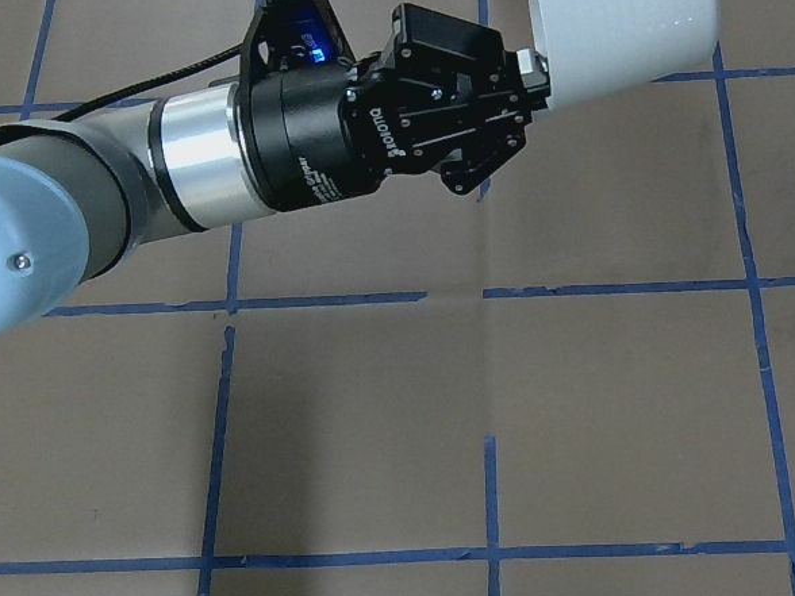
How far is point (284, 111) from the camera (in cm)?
48.4
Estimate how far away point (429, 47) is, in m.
0.46
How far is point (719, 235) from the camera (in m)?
0.90
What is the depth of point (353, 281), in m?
0.90
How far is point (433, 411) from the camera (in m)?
0.84
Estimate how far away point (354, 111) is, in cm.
49.0
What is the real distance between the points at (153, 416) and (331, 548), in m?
0.21
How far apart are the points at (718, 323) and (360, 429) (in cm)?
33.8
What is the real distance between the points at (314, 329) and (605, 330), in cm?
26.8
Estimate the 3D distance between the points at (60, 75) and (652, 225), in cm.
65.4
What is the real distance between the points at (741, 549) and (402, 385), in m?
0.32
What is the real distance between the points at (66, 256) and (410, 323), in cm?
47.0
